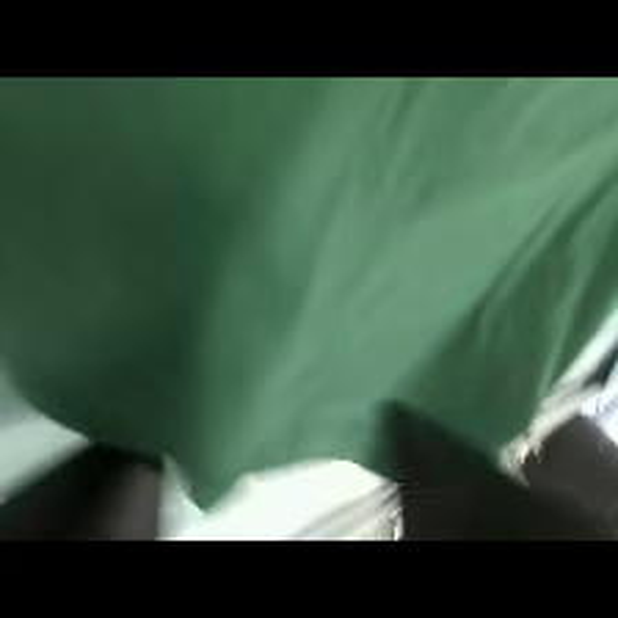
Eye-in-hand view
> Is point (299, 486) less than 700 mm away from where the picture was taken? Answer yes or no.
yes
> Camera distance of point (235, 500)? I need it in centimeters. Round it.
approx. 25 cm
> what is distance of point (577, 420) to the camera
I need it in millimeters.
approx. 571 mm
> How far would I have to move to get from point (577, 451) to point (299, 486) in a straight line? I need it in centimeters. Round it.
approx. 38 cm
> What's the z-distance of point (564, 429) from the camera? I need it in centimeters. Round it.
approx. 57 cm
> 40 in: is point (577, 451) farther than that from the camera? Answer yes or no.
no
